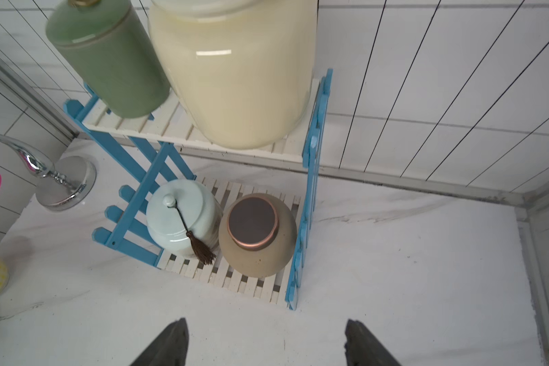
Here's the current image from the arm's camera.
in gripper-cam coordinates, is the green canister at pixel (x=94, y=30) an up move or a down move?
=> Up.
